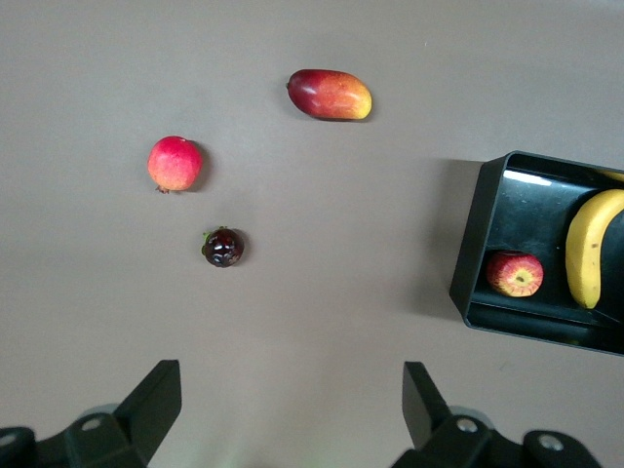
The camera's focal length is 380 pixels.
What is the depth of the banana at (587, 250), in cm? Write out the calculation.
True size ~ 16.7 cm
Opposite edges: (574, 299), (603, 192)
Apparent size = sqrt((603 - 574)**2 + (299 - 192)**2) = 111 px
Distance from the camera = focal length * true size / apparent size = 380 * 16.7 / 111 = 57.2 cm
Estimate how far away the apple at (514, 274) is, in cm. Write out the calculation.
True size ~ 6.3 cm
Opposite edges: (514, 253), (514, 296)
Apparent size = 296 - 253 = 43 px
Distance from the camera = focal length * true size / apparent size = 380 * 6.3 / 43 = 55.7 cm
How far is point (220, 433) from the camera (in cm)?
67.8
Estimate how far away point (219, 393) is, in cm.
66.4
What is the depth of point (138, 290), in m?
0.637
